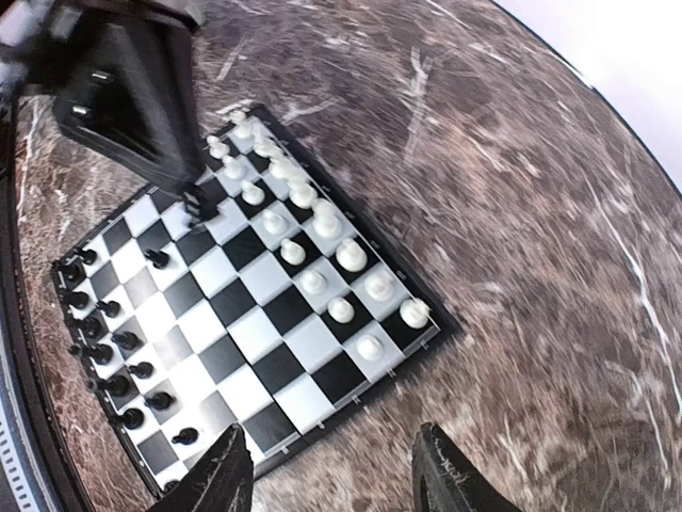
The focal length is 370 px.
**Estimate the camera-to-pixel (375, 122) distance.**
13.3 in.

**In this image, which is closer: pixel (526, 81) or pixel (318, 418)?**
Pixel (318, 418).

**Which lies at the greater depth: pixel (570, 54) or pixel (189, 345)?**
Pixel (570, 54).

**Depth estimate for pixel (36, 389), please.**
11.1 in.

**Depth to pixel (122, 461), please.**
10.1 in.

